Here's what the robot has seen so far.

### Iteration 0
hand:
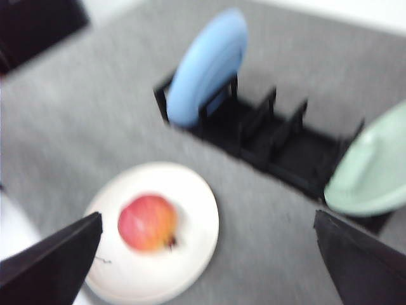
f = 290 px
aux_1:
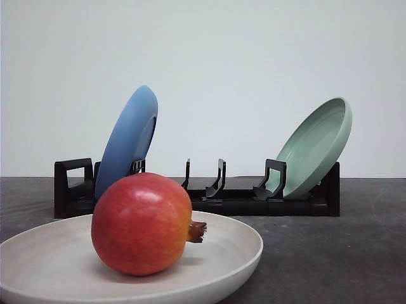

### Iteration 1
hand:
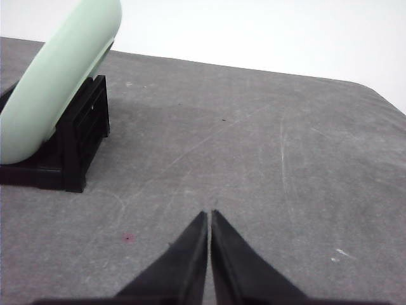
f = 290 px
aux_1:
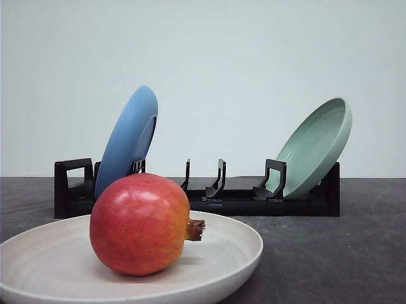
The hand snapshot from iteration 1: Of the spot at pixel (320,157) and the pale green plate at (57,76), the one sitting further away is the spot at pixel (320,157).
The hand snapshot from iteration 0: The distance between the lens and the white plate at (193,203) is 44.2 cm.
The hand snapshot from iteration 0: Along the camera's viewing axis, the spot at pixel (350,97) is 55.2 cm out.
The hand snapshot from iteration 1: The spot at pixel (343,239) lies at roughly 27.6 cm from the camera.
